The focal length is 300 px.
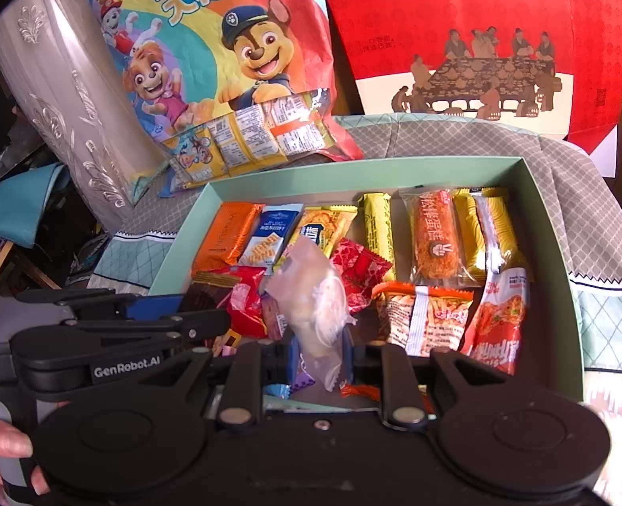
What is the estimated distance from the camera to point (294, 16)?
0.968 feet

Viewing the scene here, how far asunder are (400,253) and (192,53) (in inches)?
15.87

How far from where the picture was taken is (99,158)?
495 mm

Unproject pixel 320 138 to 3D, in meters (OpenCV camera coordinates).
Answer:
(0.013, -0.160, 0.391)

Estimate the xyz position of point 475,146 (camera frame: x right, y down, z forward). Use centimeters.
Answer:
(22.4, -14.7, 34.3)

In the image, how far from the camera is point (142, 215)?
50.1 cm

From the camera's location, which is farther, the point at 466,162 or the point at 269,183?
the point at 269,183

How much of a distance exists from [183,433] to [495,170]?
1.066 feet

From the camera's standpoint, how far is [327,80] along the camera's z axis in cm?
33.7

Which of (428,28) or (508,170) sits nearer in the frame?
(508,170)

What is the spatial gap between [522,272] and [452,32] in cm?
32.4

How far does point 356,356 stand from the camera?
0.095 m

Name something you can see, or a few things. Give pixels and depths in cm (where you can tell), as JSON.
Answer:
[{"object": "red gift box", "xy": [489, 59], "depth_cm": 29.2}, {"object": "mint-green box", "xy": [556, 250], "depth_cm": 17.2}, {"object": "silvery curtain", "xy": [67, 103]}, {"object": "cartoon-dog snack bag", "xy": [230, 83], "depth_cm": 35.9}, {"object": "maroon packet", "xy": [202, 294], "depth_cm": 20.5}]

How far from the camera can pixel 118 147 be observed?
0.533m

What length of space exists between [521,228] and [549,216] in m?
0.062

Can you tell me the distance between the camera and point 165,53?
0.338 meters

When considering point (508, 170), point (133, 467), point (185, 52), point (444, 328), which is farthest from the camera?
point (185, 52)

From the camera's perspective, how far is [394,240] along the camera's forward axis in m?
0.280
